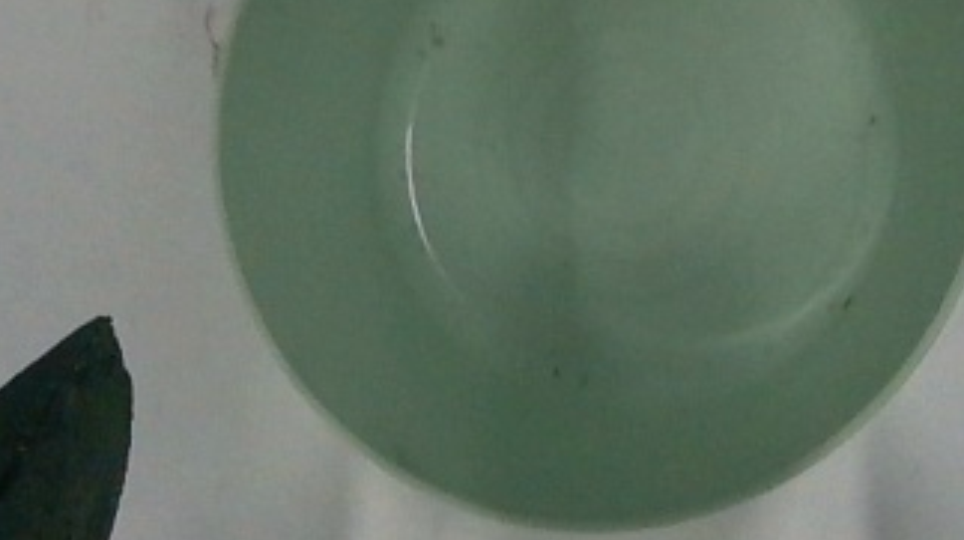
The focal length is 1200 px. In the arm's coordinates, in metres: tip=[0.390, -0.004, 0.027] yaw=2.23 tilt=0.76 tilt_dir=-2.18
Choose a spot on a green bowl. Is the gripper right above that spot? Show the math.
Green bowl: pixel (607, 102)
Spot straight below the gripper: (754, 351)
Error right in the picture ≈ -0.026 m
Error up in the picture ≈ 0.045 m
Picture right, in the arm's axes = (cos(yaw), sin(yaw)) = (cos(2.23), sin(2.23)) = (-0.612, 0.790)
Picture up, in the arm's axes = (-sin(yaw), cos(yaw)) = (-0.790, -0.612)
Move = error right * picture right + error up * picture up = -0.026 * (-0.612, 0.790) + 0.045 * (-0.790, -0.612) = (-0.020, -0.048) m
Goal = tip + move = (0.390, -0.004) + (-0.020, -0.048) = (0.370, -0.052) m
Length of the move = sqrt((-0.020)^2 + (-0.048)^2) = 0.052 m
Lined up (within 0.02 m)? 0.052 >= 0.02, so no
